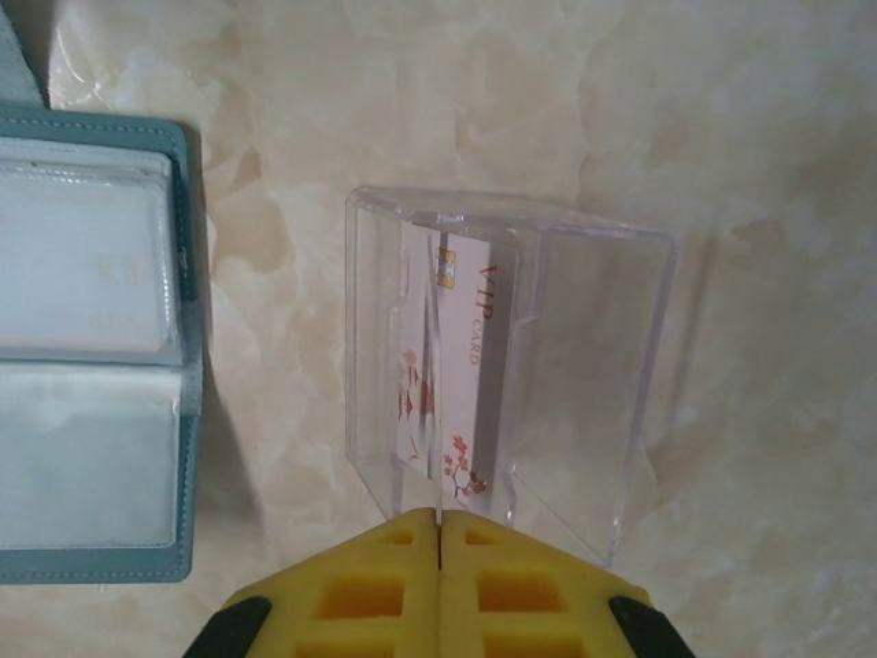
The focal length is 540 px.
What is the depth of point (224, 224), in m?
0.179
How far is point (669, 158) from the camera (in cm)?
18.6
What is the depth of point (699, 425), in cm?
22.5
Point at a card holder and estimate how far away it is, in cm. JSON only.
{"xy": [102, 348], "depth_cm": 17.5}
